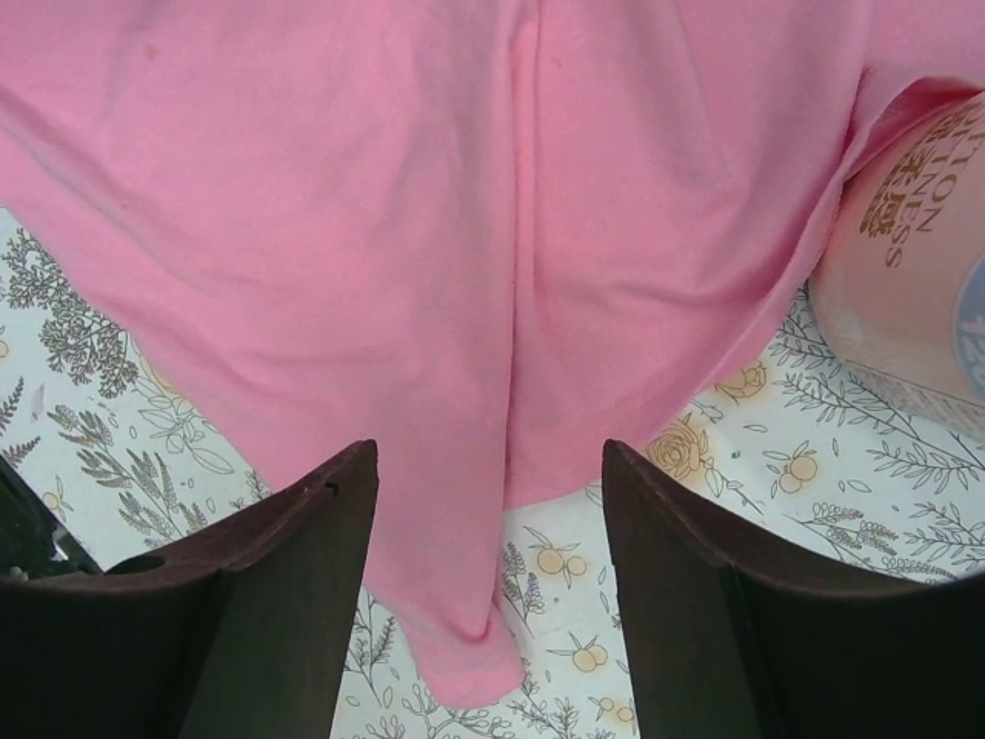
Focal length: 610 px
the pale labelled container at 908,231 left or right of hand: Right.
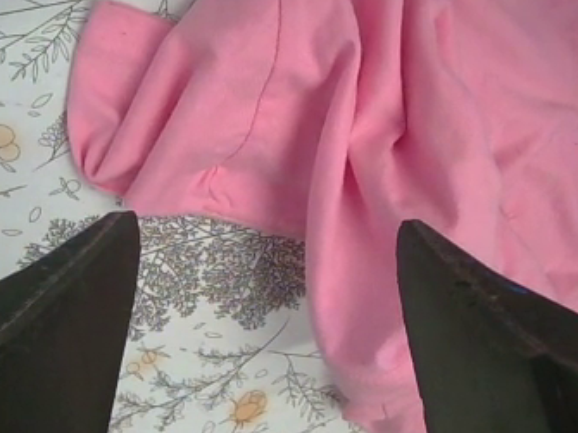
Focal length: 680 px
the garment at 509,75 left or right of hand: Right.
